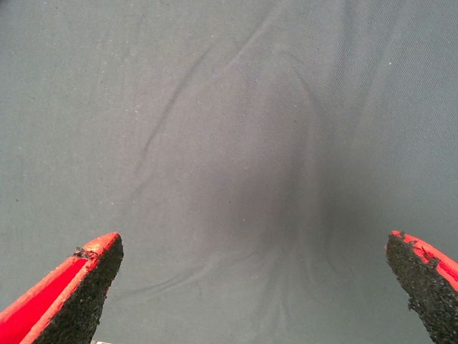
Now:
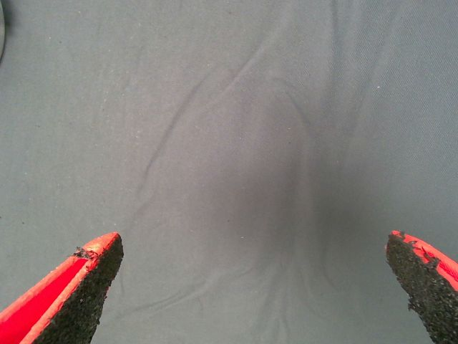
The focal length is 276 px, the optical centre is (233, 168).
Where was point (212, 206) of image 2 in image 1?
[213, 186]
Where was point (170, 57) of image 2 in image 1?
[172, 27]
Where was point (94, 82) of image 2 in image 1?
[92, 52]
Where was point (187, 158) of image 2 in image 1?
[188, 135]
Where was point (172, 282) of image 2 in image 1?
[171, 265]
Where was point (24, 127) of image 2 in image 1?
[18, 98]
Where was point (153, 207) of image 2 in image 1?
[152, 186]
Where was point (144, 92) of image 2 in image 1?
[145, 64]
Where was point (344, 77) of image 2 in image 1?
[354, 52]
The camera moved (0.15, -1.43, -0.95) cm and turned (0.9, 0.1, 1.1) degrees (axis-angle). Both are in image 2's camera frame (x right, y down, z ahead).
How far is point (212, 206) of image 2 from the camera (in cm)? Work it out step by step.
In image 1: (213, 186)
Lens distortion: small
Without the rotation = (213, 186) rotated by (-0.9, -0.1, -1.1) degrees = (213, 191)
Disparity in y = 191 - 206 = -15 px
Pixels from centre = 191 - 168 = 23 px
Depth = (focal length × move down - pixels from centre × move ahead) / disparity = (276 × (-1.43) - 23 × (-0.95)) / (-15) = (-394.68 - (-21.85)) / (-15) = -372.83 / (-15) = 24.9 cm
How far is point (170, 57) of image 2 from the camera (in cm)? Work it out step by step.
In image 1: (172, 27)
Lens distortion: small
Without the rotation = (172, 27) rotated by (-0.9, -0.1, -1.1) degrees = (169, 34)
Disparity in y = 34 - 57 = -23 px
Pixels from centre = 34 - 168 = -134 px
Depth = (focal length × move down - pixels from centre × move ahead) / disparity = (276 × (-1.43) - (-134) × (-0.95)) / (-23) = (-394.68 - 127.3) / (-23) = -521.98 / (-23) = 22.7 cm
